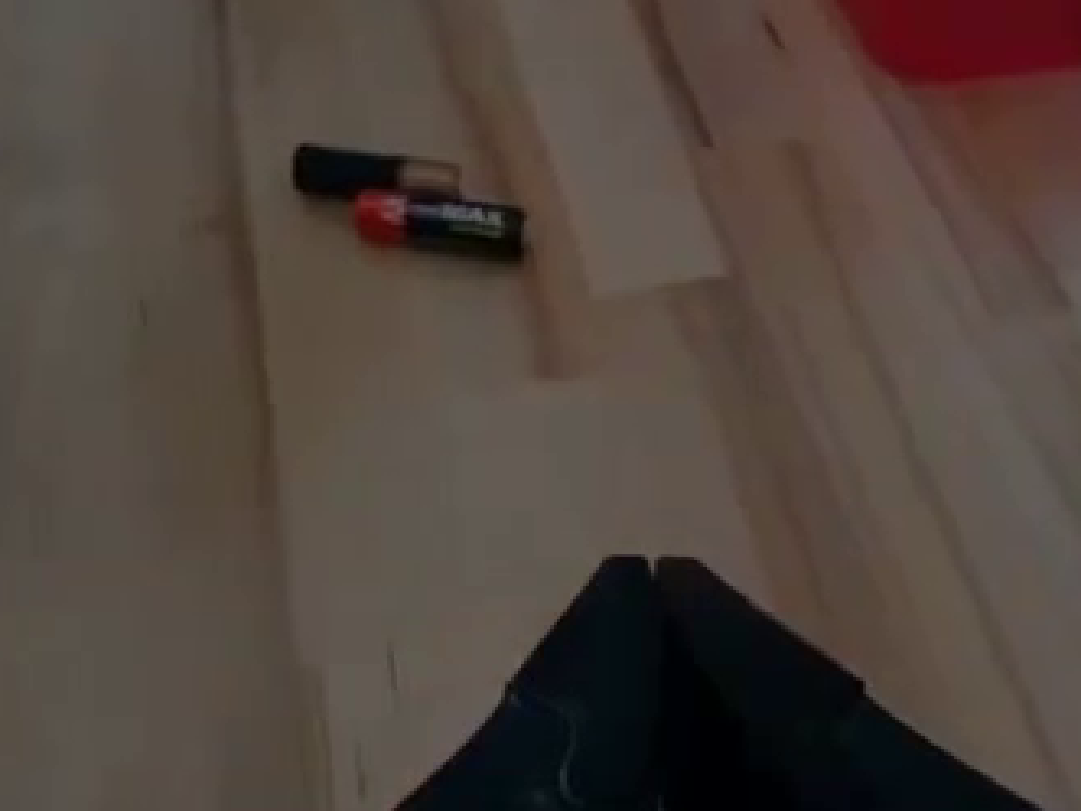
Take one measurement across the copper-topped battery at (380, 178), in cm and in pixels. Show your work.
Actual size: about 4.8 cm
Endpoints: (296, 168), (457, 188)
Size in the image = sqrt((457 - 296)^2 + (188 - 168)^2) = 162 px
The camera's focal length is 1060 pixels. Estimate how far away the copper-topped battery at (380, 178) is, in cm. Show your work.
Depth = focal length * actual size / size in the image = 1060 * 4.8 / 162 = 31.4 cm
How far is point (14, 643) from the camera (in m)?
0.24
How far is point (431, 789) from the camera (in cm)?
6.2
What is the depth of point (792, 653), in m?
0.08
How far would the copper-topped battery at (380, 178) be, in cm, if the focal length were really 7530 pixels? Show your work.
Depth = focal length * actual size / size in the image = 7530 * 4.8 / 162 = 223.1 cm
